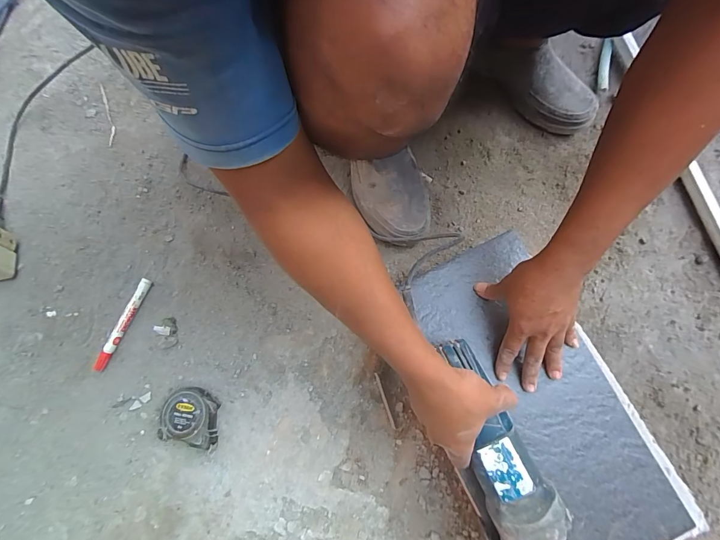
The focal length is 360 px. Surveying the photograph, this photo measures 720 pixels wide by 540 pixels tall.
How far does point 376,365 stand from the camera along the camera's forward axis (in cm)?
54.7

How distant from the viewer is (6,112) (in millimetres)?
619

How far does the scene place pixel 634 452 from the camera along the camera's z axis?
17.35 inches

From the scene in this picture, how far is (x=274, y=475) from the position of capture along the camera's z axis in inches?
19.17

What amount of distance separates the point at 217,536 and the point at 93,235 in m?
0.50

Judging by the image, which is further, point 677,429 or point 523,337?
point 677,429

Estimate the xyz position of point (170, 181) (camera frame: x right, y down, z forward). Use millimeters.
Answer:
(-332, -154, 621)

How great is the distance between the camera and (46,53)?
2.135 ft

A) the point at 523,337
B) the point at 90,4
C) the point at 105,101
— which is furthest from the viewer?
the point at 105,101

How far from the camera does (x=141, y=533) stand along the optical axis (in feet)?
1.55

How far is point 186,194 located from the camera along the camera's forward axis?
24.08 inches

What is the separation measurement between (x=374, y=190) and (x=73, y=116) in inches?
22.12

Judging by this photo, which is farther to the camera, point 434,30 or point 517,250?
point 517,250

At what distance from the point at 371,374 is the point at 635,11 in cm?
50.9

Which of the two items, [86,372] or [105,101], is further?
[105,101]

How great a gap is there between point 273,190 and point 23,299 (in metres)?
0.55

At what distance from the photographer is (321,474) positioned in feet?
1.61

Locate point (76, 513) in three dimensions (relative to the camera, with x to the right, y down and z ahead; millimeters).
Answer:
(-392, 336, 485)

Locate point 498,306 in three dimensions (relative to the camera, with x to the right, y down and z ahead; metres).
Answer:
(0.182, 0.049, 0.481)

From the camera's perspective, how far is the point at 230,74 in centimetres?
20.3

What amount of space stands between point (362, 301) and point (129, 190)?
1.711 ft

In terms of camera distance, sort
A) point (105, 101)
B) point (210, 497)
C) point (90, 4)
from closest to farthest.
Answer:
point (90, 4)
point (210, 497)
point (105, 101)

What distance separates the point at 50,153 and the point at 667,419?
1.08 metres
